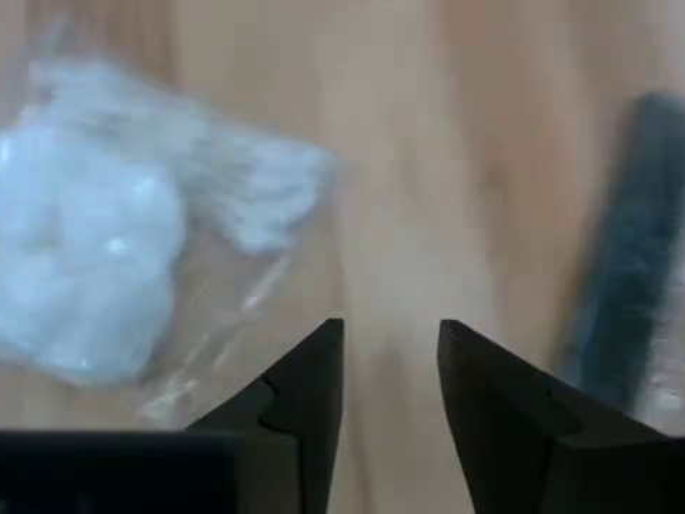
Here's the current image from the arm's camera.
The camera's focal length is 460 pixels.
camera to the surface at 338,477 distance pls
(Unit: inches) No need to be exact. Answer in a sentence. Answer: The surface at 338,477 lies at roughly 5 inches from the camera.
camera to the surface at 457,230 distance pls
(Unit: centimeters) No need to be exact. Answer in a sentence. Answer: The range from the camera to the surface at 457,230 is 14 centimeters.
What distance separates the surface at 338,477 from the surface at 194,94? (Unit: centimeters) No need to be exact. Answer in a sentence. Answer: The distance separating the surface at 338,477 and the surface at 194,94 is roughly 12 centimeters.
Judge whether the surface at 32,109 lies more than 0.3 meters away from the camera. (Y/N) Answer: N
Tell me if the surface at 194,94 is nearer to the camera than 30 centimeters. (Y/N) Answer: Y
